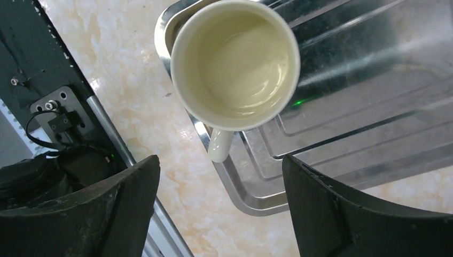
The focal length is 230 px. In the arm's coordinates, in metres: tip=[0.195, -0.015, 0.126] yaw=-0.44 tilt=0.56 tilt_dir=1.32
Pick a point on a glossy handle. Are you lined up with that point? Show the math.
Glossy handle: at (220, 141)
Spot straight below the gripper: (228, 137)
Error right in the picture ≈ -0.006 m
Error up in the picture ≈ -0.004 m
Picture right, in the arm's axes = (cos(yaw), sin(yaw)) = (cos(-0.44), sin(-0.44)) = (0.905, -0.426)
Picture up, in the arm's axes = (-sin(yaw), cos(yaw)) = (0.426, 0.905)
Move = error right × picture right + error up × picture up = -0.006 × (0.905, -0.426) + (-0.004) × (0.426, 0.905) = (-0.007, -0.001) m
Target = tip + move = (0.195, -0.015) + (-0.007, -0.001) = (0.188, -0.016) m
Distance to move = √((-0.007)² + (-0.001)²) = 0.007 m
Lined up (within 0.02 m)? 0.007 < 0.02, so yes
